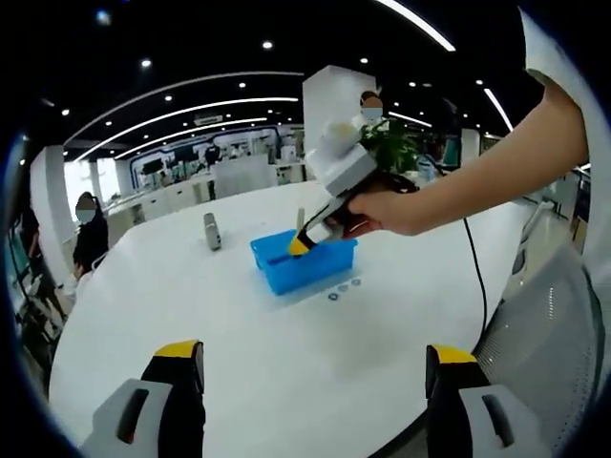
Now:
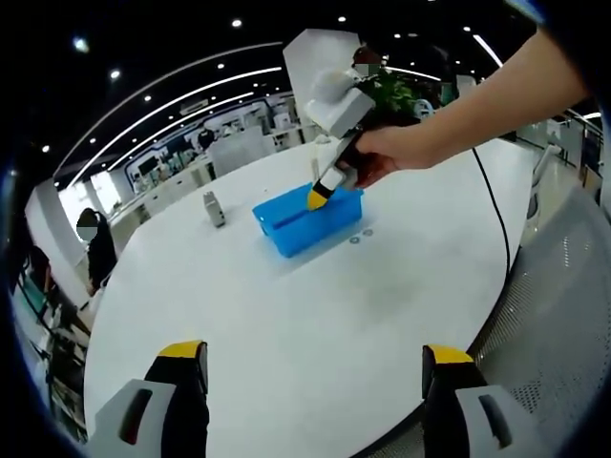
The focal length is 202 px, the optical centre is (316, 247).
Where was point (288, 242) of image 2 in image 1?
[280, 280]
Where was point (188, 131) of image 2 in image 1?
[197, 142]
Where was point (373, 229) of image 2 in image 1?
[361, 279]
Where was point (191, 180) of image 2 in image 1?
[191, 194]
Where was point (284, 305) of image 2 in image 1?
[270, 340]
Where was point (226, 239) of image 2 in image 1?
[220, 263]
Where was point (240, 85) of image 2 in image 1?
[255, 108]
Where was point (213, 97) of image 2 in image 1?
[228, 115]
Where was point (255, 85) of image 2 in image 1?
[269, 111]
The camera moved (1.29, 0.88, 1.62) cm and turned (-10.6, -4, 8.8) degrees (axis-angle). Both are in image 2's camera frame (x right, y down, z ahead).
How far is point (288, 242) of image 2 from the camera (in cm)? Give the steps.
Same point in image 1: (280, 280)
Lens distortion: small
Without the rotation = (280, 280) rotated by (10.6, 4, -8.8) degrees = (297, 246)
Disparity in x = 297 - 288 = 9 px, too small to triangulate
Estimated depth ≈ 29.1 cm
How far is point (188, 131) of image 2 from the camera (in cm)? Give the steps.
Same point in image 1: (197, 142)
Lens distortion: too large to triangulate
Estimated depth ≈ 366.4 cm
